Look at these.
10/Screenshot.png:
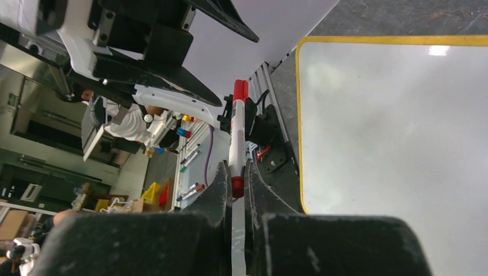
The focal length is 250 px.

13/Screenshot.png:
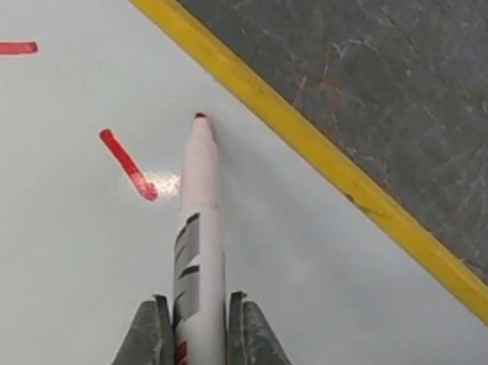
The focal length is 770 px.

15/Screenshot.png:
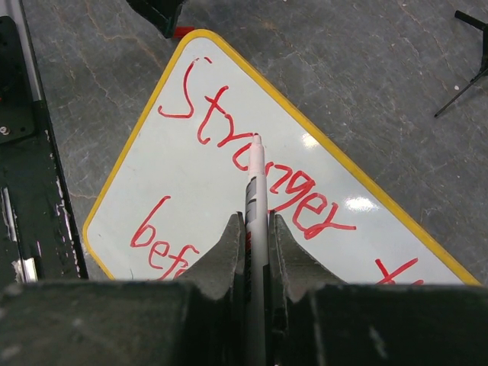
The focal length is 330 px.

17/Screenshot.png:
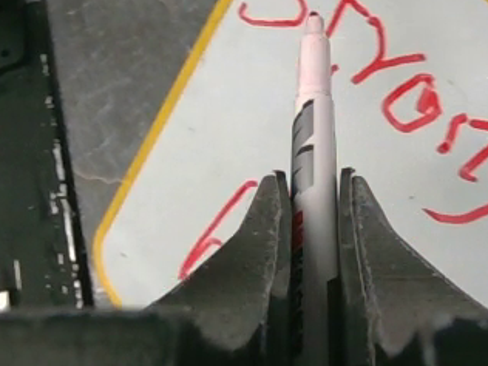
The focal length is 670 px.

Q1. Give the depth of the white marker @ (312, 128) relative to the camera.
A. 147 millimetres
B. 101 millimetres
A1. A

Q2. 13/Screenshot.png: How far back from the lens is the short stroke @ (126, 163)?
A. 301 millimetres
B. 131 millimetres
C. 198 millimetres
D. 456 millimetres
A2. C

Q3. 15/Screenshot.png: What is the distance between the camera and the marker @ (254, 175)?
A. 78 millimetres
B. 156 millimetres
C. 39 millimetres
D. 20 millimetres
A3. B

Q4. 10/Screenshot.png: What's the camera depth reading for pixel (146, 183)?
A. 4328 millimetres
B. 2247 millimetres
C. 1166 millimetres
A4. A

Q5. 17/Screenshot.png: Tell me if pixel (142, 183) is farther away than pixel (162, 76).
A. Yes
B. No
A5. B

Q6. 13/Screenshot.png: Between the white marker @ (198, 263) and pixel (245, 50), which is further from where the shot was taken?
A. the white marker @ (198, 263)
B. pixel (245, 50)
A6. B

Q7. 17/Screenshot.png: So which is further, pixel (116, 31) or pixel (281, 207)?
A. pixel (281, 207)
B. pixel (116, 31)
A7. B

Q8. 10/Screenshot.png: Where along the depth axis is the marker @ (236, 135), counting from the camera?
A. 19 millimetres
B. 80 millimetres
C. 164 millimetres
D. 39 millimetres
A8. C

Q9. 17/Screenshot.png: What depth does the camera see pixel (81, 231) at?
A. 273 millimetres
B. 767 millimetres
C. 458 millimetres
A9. C

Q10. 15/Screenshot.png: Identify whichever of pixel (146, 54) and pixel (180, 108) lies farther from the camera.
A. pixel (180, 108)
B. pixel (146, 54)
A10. B

